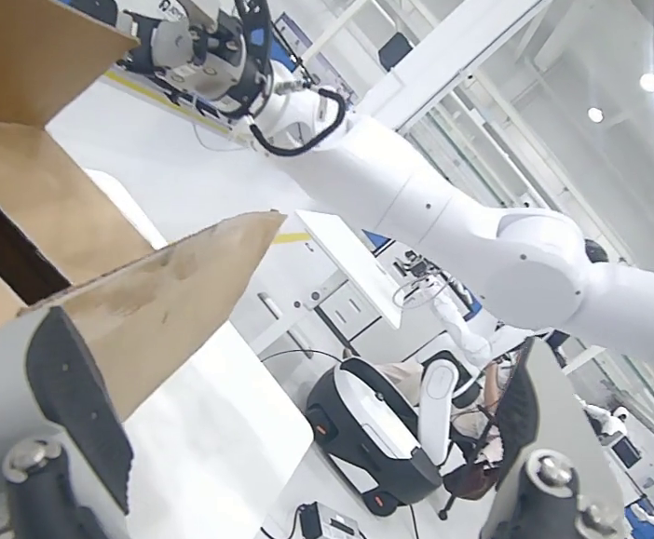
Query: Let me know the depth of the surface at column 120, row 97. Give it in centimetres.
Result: ~313.2 centimetres
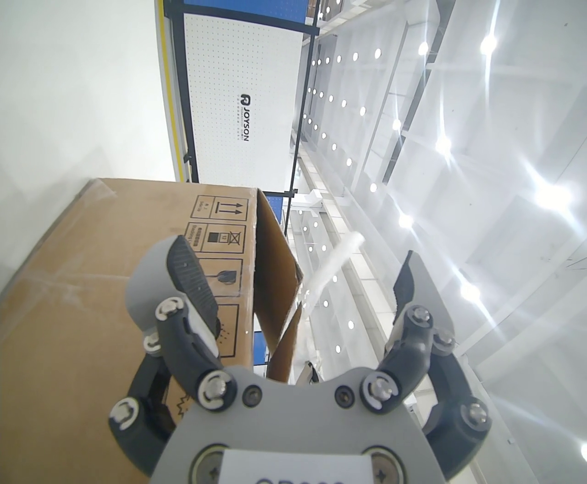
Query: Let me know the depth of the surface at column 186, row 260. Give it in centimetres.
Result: ~10.5 centimetres
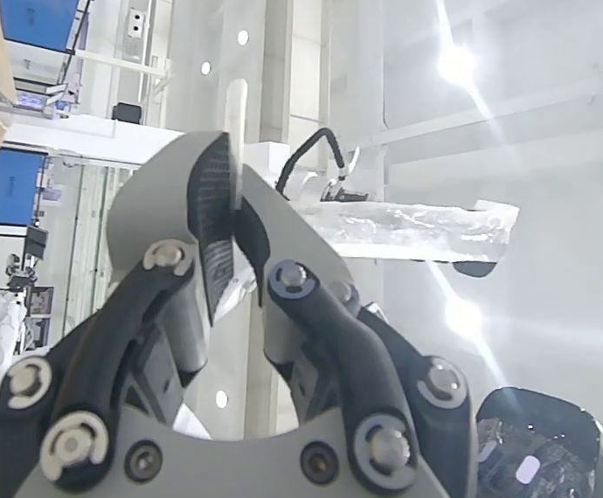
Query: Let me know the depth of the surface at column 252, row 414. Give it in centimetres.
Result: ~640.0 centimetres
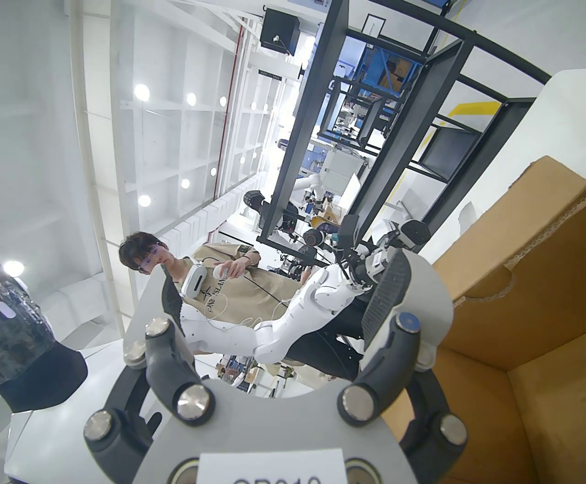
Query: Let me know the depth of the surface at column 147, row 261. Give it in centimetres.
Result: ~103.5 centimetres
